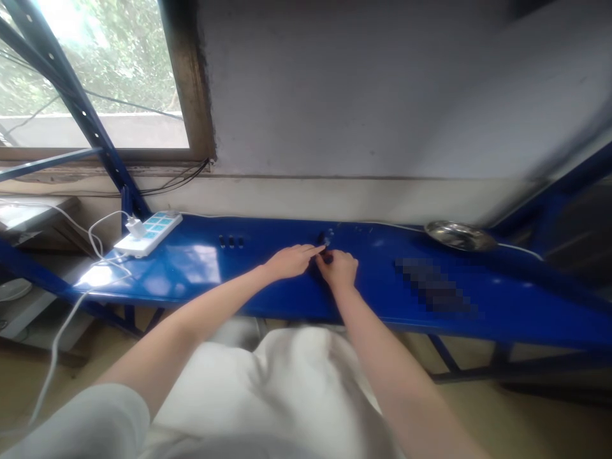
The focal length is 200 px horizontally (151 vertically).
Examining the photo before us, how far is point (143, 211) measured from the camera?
1.865 feet

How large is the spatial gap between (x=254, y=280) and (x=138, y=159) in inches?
23.00

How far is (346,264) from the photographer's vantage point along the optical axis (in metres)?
0.468

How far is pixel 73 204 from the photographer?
0.516 meters

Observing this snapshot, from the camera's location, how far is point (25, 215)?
375 mm

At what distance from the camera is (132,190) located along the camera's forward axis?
503mm

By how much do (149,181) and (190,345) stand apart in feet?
1.996

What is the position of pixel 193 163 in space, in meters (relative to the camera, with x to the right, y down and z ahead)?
(-0.323, -0.259, 0.524)

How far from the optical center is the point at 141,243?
0.429 meters

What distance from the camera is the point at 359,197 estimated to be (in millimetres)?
709

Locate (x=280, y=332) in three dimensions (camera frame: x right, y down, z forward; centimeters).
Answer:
(-4.6, 25.2, 36.9)

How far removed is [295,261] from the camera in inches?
15.94

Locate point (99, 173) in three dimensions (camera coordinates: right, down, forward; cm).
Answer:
(-64.2, -24.2, 47.6)

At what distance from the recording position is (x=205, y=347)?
0.358 meters

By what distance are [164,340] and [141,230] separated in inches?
16.98
